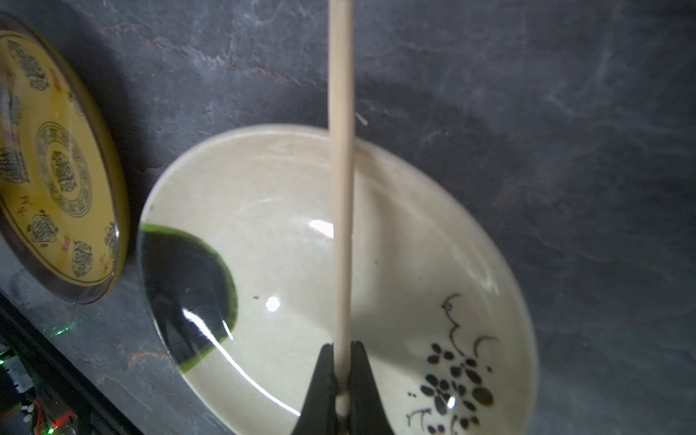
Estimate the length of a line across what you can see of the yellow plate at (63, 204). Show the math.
True size ≈ 13.9 cm
Edge pixels: (64, 60), (64, 298)
Apparent size = 298 − 60 = 238 px
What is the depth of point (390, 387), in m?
0.099
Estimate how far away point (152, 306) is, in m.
0.112
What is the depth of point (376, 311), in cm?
9.4
